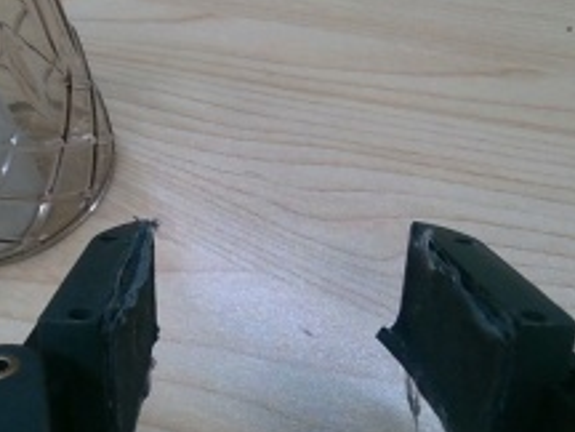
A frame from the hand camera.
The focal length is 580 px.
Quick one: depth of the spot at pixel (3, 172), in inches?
5 inches
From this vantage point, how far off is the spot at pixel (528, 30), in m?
0.20 meters
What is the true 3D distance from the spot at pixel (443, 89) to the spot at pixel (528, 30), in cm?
4 centimeters
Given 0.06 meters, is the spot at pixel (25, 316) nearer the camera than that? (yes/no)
no
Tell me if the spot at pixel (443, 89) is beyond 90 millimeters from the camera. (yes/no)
yes
